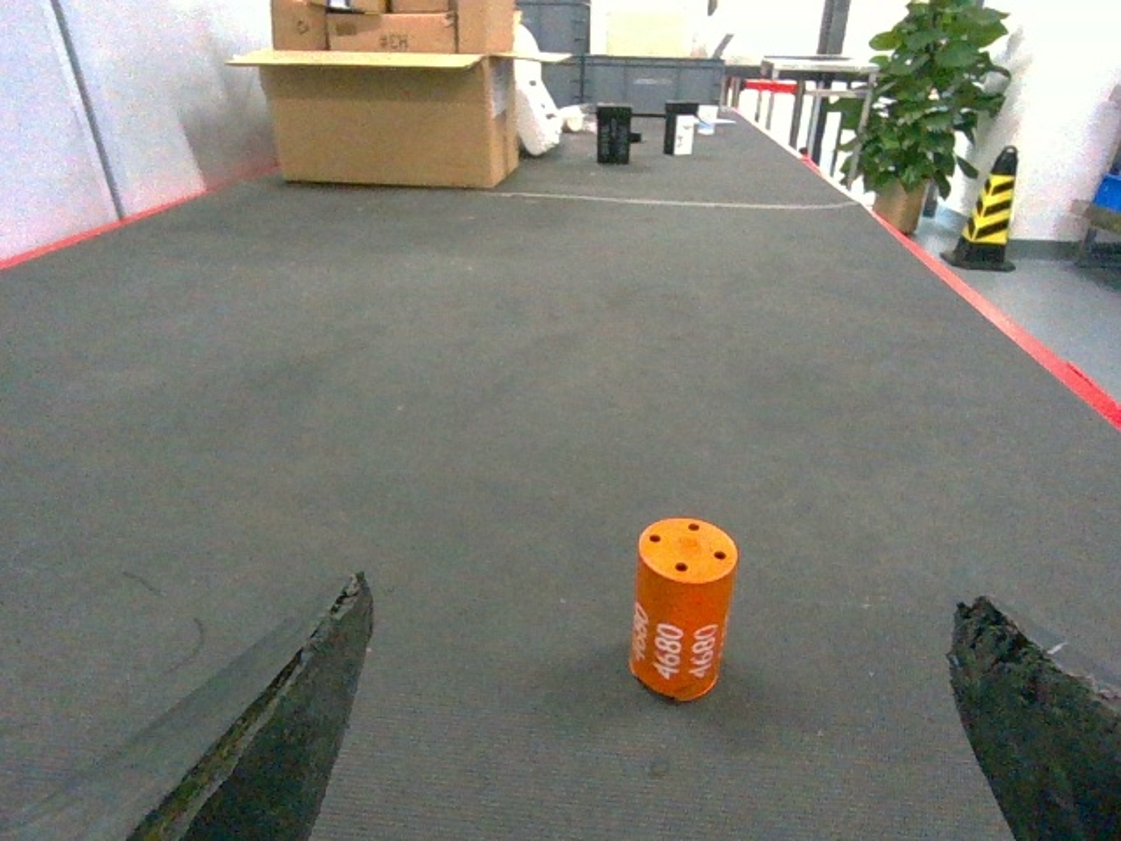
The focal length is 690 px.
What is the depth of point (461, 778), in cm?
30.1
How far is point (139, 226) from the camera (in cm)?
112.5
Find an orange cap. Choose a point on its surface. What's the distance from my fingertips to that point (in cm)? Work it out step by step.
Where the fingertips would meet: pixel (634, 592), depth ~ 10.1 cm
Orange cap: pixel (682, 607), depth ~ 30.7 cm
Ahead = object depth - fingertip depth = 30.7 - 10.1 = 20.6 cm
Right of the fingertips ~ 4.0 cm
Down from the fingertips ~ 5.3 cm
Total distance = sqrt(ahead**2 + right**2 + down**2) = sqrt(20.6**2 + 4.0**2 + 5.3**2) = 21.6 cm
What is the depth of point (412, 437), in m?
0.56
